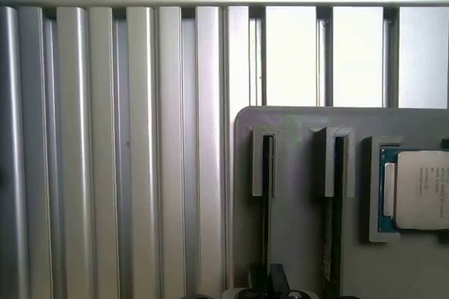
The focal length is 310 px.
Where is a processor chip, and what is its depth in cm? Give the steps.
Pixel: (430, 176)
Edges: (428, 229), (431, 151)
Size in pixels = √((431 - 428)² + (229 - 151)²) = 78 px
True size ≈ 4.1 cm
Depth = focal length · true size / size in pixels = 310 · 4.1 / 78 = 16.3 cm
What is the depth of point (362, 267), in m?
0.175
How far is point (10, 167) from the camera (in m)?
0.179
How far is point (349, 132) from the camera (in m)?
0.151
